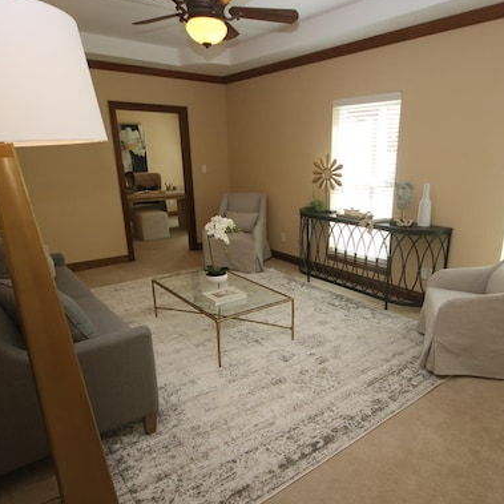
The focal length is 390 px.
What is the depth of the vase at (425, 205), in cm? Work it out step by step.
Edges: (427, 182), (423, 227)
Physical size ≈ 39.4 cm
Size in pixels = √((427 − 423)² + (227 − 182)²) = 45 px
Distance from the camera = focal length × physical size / size in pixels = 390 × 39.4 / 45 = 341.5 cm
